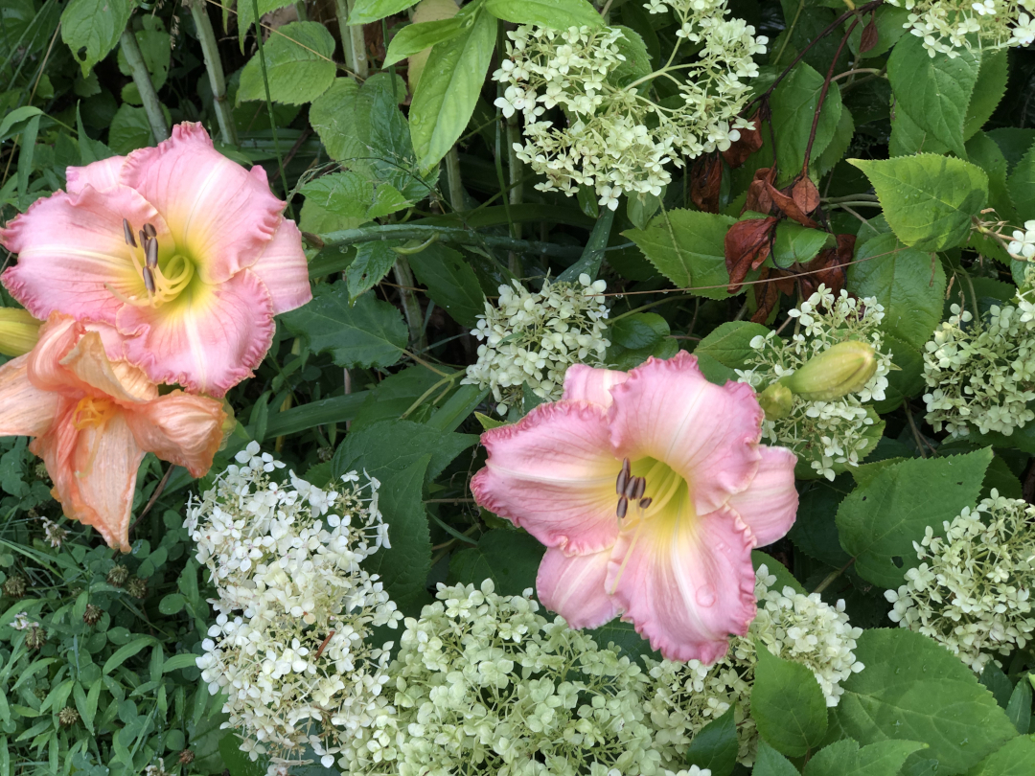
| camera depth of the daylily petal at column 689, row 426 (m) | 0.518 |
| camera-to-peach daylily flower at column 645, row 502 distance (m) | 0.549 |
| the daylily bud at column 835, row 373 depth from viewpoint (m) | 0.537 |
